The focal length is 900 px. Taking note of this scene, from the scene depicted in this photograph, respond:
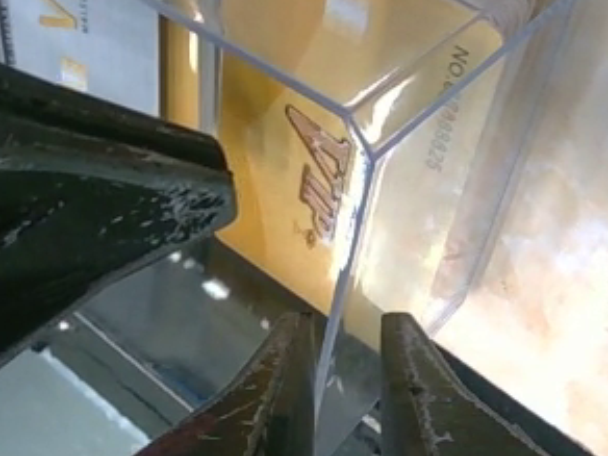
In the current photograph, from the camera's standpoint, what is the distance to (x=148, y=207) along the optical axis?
160 mm

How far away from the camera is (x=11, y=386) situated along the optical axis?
0.452m

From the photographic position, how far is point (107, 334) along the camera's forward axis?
0.343 metres

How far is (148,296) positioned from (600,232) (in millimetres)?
177

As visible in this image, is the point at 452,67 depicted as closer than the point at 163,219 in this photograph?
Yes

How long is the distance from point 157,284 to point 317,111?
5.94 inches

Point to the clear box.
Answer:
(409, 115)

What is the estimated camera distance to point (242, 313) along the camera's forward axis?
277 millimetres

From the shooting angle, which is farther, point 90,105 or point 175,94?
point 175,94

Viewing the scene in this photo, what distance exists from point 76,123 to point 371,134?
0.050 m

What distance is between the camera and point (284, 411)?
102mm

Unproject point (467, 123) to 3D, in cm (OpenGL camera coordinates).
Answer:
(2.7, 1.7, -14.9)

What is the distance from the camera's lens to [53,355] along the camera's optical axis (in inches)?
15.20

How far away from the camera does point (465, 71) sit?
140mm

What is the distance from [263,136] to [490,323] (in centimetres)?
7.2

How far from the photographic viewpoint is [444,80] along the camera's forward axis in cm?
14.3

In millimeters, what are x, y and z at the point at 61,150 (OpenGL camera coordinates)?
(-37, 12, -142)

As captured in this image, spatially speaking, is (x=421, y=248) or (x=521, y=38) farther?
(x=421, y=248)
